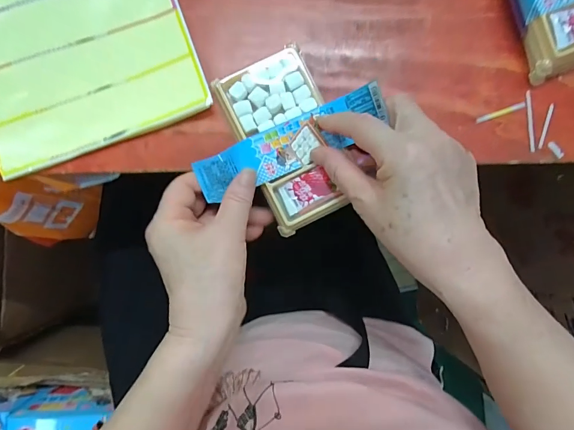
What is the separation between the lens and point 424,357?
0.394 m

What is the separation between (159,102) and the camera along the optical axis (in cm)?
30.2

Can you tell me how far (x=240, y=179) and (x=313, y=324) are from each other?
0.180 meters

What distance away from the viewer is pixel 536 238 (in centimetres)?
53.1

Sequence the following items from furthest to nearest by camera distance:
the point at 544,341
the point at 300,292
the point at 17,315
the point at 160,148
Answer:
1. the point at 17,315
2. the point at 300,292
3. the point at 160,148
4. the point at 544,341

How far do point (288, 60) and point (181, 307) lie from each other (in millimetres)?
202

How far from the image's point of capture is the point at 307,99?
0.286 meters

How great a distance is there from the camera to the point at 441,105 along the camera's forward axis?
29.6 cm

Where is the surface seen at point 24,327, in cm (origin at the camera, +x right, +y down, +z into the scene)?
(-47.3, 20.2, 64.3)

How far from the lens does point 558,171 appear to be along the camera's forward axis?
41.8cm

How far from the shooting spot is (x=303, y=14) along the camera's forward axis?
29.7 cm

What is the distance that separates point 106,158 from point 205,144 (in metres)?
0.080

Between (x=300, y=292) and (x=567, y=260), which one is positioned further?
(x=567, y=260)

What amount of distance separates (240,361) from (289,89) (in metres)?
0.232

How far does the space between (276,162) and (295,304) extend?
194 mm

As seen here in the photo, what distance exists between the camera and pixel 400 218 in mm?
222

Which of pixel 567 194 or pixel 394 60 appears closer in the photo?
pixel 394 60

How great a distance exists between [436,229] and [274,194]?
0.124 metres

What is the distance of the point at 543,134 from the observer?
11.94 inches

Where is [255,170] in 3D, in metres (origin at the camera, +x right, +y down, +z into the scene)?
(-0.025, -0.035, 0.281)

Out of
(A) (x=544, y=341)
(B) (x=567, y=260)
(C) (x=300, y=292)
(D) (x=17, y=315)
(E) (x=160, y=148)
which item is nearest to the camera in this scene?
(A) (x=544, y=341)

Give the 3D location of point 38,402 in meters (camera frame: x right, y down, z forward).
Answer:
(-0.398, 0.299, 0.571)
